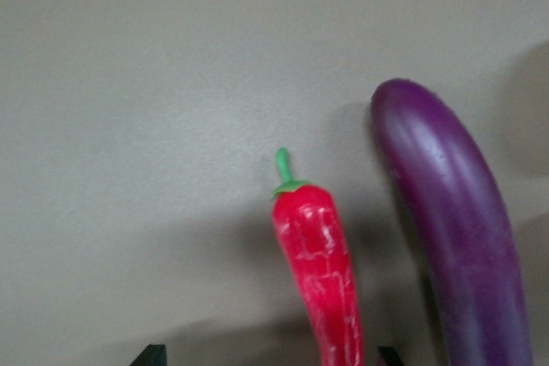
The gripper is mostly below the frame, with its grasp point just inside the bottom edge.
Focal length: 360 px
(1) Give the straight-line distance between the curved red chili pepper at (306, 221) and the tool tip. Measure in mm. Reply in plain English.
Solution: Straight-line range from the fingertips to the curved red chili pepper at (306, 221): 63 millimeters.
